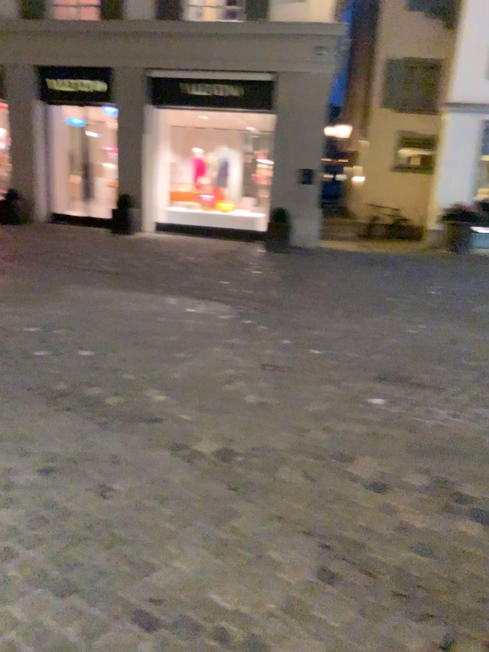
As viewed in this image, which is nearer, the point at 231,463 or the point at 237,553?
the point at 237,553

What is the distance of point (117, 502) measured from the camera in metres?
2.22

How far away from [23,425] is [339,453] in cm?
164

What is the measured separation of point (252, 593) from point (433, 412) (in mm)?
1886

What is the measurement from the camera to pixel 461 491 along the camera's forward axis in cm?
246

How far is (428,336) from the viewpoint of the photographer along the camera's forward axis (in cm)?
490

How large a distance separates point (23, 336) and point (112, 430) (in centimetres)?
175

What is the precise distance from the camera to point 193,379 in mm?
3574

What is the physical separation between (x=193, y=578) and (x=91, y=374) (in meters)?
1.99

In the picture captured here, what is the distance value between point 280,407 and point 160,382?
82cm

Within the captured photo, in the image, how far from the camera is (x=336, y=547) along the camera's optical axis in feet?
6.67

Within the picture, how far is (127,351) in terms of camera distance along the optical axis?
4.01 metres

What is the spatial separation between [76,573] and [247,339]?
279 centimetres

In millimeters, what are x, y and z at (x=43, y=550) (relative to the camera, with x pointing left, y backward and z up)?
(703, -1902, -813)

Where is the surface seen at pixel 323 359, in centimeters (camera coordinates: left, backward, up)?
(-60, -409, -30)

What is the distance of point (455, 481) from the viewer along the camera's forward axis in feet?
8.32

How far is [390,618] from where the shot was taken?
173 centimetres

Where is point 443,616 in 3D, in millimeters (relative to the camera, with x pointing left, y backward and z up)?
(-649, -1760, -967)

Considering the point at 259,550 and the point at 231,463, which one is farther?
the point at 231,463

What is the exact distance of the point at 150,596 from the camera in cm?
173
